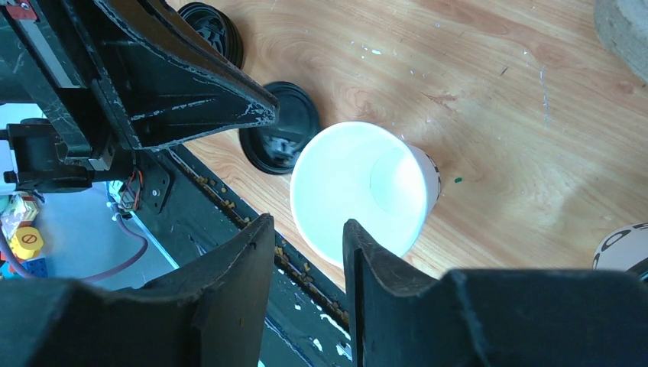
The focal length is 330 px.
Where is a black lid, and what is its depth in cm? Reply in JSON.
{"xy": [273, 143], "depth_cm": 35.1}
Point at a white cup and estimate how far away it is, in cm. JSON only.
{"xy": [365, 177], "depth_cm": 28.6}
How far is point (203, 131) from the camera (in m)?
0.192
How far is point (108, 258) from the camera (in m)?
0.563
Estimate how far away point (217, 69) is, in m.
0.169
